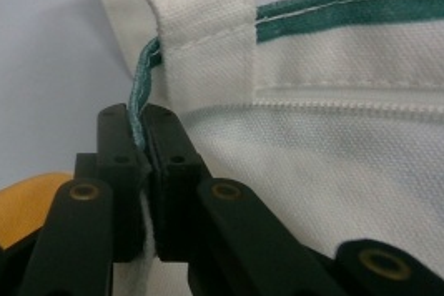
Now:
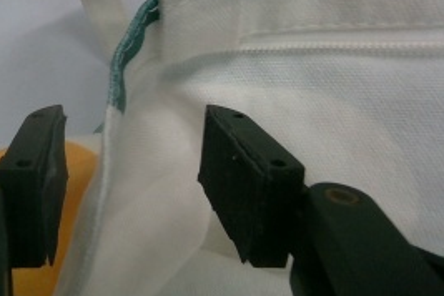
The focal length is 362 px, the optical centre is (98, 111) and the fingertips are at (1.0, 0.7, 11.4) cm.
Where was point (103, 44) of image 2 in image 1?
[128, 56]
